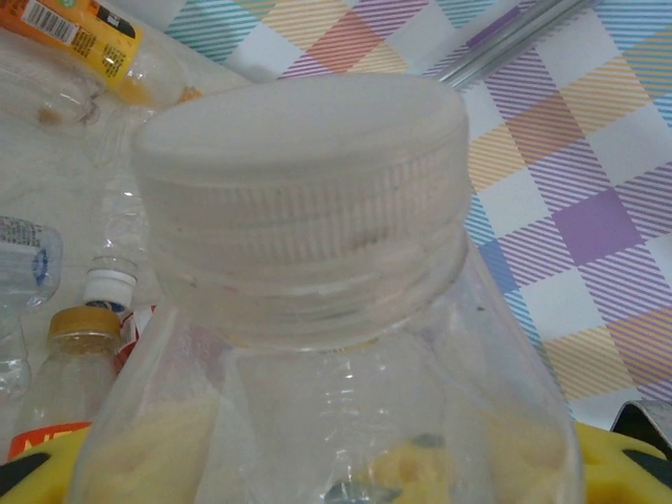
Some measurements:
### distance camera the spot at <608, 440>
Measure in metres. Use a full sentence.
The estimated depth of the spot at <608, 440> from the camera is 0.066m.

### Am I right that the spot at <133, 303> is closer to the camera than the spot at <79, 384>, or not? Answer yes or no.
no

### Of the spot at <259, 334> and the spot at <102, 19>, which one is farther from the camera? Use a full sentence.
As for the spot at <102, 19> and the spot at <259, 334>, the farther away is the spot at <102, 19>.

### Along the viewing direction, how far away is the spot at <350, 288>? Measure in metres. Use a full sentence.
Seen from the camera, the spot at <350, 288> lies at a depth of 0.167m.

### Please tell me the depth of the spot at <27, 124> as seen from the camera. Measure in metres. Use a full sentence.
The camera's distance to the spot at <27, 124> comes out to 0.315m.

